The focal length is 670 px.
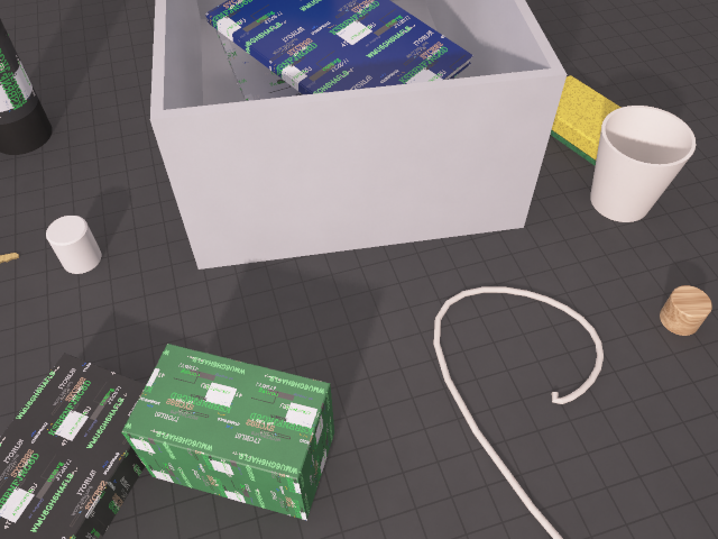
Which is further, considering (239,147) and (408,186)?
(408,186)

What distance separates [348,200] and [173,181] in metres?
0.141

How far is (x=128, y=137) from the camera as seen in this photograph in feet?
2.319

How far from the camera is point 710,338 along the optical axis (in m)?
0.552

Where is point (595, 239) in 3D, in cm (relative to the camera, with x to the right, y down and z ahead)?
(21.6, -2.7, 61.7)

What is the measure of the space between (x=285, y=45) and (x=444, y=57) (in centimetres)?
14.0

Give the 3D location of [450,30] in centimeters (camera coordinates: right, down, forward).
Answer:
(10.3, -26.8, 75.5)

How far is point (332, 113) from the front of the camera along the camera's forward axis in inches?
19.14

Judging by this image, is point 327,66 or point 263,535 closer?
point 263,535

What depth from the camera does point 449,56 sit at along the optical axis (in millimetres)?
596

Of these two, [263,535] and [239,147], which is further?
[239,147]

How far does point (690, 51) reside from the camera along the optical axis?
31.14 inches

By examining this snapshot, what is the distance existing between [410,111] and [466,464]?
0.261 metres

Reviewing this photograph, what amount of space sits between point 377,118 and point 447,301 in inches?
6.64

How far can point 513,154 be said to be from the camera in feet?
1.799

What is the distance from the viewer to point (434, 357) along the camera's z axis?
543 mm

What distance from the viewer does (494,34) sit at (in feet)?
2.006

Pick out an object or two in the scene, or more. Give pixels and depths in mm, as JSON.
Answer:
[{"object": "cylinder", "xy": [686, 310], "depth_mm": 535}, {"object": "box", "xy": [233, 429], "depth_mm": 423}]
